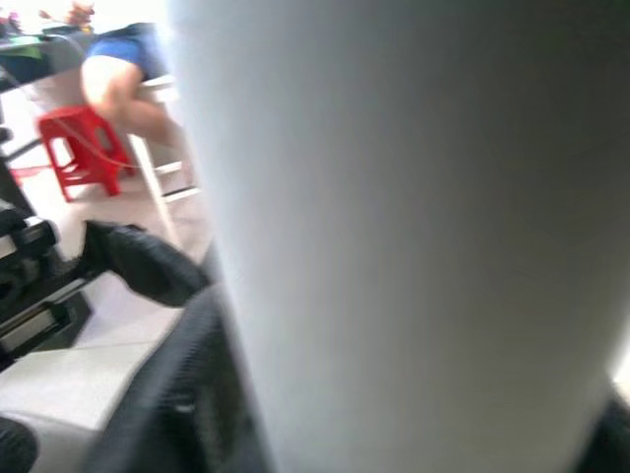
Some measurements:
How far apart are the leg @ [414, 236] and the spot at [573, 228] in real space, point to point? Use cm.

2.1 centimetres

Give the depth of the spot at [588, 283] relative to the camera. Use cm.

5.6 centimetres

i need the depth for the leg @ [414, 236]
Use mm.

49 millimetres

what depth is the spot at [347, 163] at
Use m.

0.046 metres

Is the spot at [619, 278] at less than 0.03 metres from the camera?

no

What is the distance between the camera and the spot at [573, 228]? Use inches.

2.0 inches

